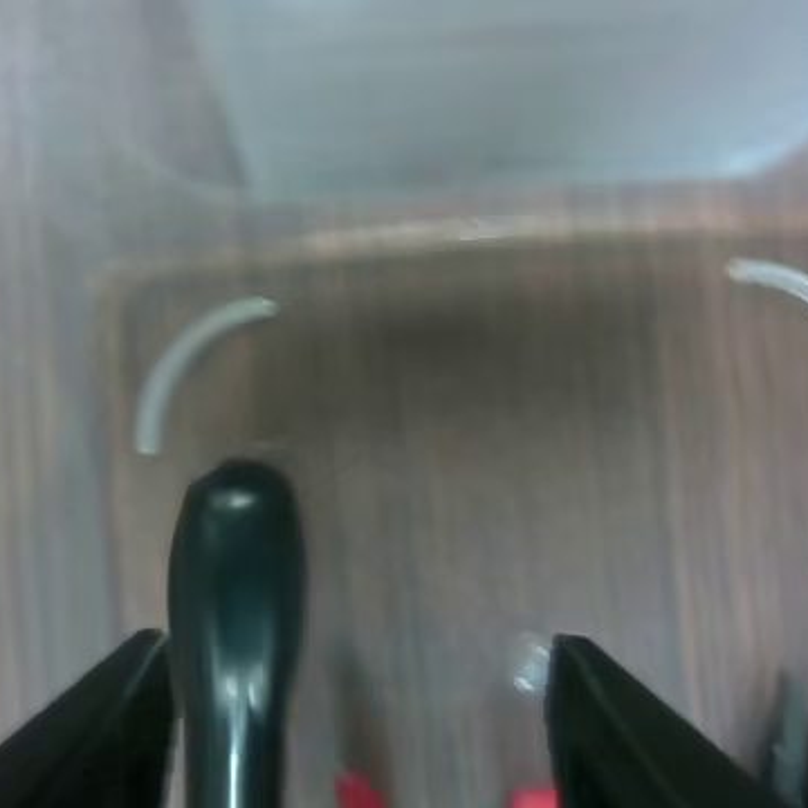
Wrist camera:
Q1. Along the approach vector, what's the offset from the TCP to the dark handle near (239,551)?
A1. About 3.3 cm along the axis.

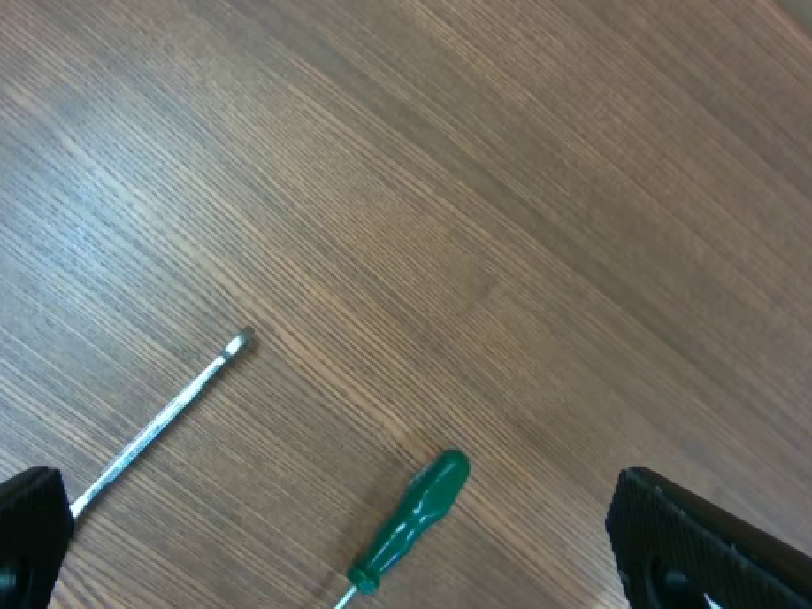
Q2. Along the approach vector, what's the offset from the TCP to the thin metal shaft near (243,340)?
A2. About 15.3 cm along the axis.

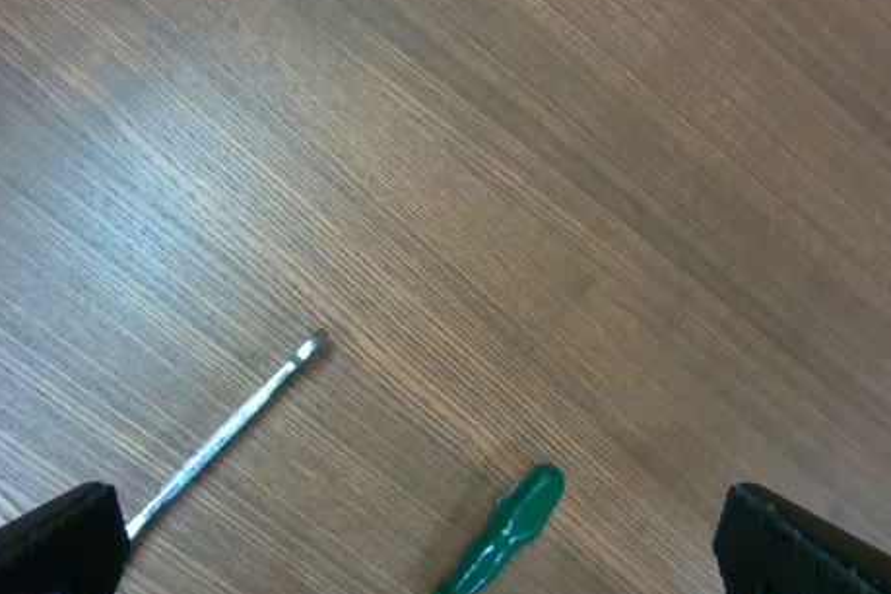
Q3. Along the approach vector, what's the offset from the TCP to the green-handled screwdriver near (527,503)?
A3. About 12.2 cm along the axis.

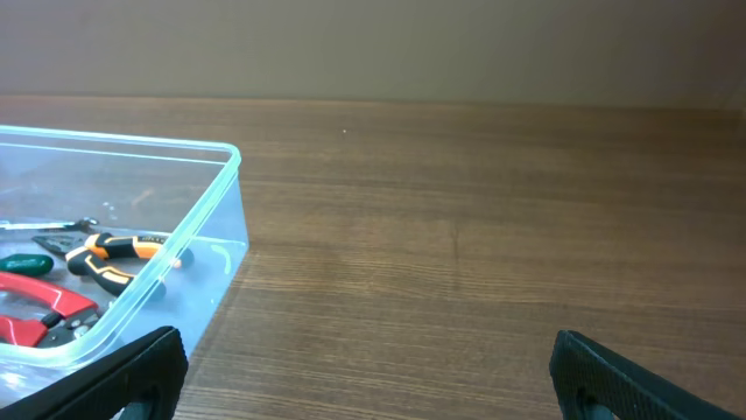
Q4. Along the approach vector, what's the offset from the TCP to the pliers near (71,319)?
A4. About 13.5 cm along the axis.

